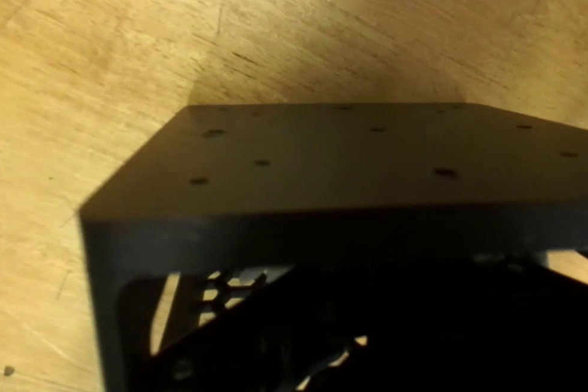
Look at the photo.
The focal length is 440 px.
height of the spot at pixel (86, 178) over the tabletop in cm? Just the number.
0.0
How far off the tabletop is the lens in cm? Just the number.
20.0
